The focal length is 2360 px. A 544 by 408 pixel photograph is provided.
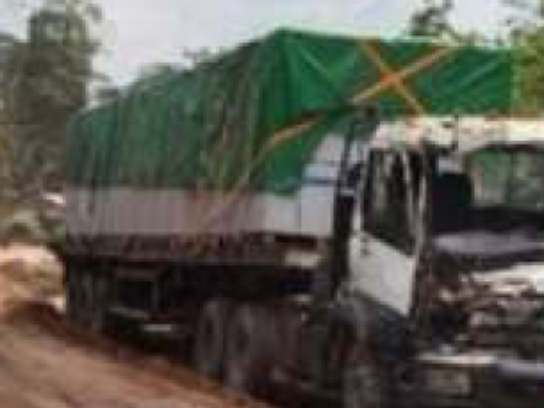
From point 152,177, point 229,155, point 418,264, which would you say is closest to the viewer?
point 418,264

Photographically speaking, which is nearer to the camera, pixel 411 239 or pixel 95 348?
pixel 411 239

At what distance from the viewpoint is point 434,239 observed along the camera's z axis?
711 inches

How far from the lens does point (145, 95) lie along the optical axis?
3180cm

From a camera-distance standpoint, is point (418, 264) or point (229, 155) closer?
point (418, 264)

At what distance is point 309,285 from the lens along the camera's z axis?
21571 mm

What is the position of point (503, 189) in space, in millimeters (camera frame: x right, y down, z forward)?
(1780, -108, 18243)

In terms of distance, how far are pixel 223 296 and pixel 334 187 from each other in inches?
179

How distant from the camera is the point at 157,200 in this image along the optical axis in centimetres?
2996

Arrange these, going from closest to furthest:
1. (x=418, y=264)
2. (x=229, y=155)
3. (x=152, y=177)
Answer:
(x=418, y=264), (x=229, y=155), (x=152, y=177)

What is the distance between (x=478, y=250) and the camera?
17.8 metres

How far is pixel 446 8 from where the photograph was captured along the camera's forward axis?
56192mm

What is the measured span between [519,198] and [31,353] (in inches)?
479

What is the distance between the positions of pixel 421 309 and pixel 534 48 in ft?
94.5

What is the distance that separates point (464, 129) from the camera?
1836cm

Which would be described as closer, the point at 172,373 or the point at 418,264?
the point at 418,264

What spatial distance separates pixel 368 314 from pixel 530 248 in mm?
1891

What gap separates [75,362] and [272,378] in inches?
204

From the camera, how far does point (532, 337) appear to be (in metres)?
17.6

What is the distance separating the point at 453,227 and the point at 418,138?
2.99ft

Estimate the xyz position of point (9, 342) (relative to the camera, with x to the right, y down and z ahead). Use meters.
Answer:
(-3.52, 1.87, 31.49)

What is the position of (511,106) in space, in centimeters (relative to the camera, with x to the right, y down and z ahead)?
(247, -101, 2461)

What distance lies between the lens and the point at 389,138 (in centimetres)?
1921
